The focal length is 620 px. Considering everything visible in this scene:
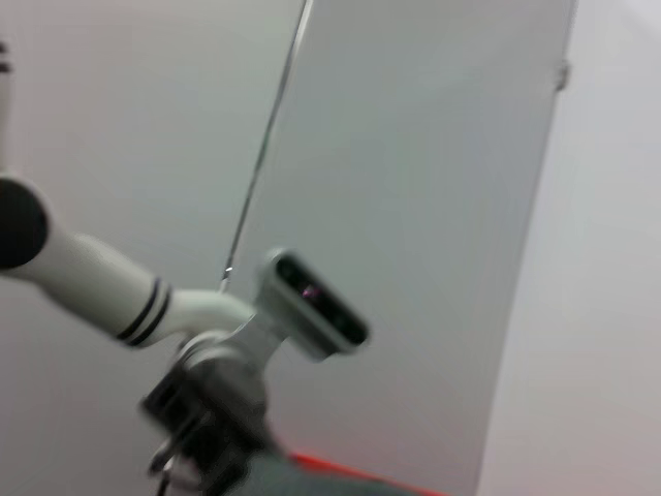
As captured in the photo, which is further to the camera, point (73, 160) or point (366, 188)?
point (366, 188)

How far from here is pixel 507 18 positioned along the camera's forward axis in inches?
36.19

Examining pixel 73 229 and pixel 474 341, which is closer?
pixel 73 229

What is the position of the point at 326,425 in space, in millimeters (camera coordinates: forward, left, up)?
(756, 13, -210)

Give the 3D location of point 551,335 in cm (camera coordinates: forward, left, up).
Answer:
(79.7, -27.0, -10.7)

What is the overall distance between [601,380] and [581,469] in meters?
0.10

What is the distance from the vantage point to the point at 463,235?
855 mm

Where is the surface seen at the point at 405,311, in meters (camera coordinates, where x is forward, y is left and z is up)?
(0.810, -0.088, -0.079)

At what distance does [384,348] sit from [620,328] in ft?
0.90

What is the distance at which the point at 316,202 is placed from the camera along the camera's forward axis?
0.78 m

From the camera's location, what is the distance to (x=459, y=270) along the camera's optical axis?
2.777ft

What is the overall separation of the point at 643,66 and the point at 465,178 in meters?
0.26

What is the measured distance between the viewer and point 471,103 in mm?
881

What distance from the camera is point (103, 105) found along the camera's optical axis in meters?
0.70

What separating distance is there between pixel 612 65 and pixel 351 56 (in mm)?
360

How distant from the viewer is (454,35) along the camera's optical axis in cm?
88.2

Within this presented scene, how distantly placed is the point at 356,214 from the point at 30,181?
0.38 m

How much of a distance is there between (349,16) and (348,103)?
118 mm

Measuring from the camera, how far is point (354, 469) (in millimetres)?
760

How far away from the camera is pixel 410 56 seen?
0.85m

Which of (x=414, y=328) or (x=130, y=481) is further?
(x=414, y=328)
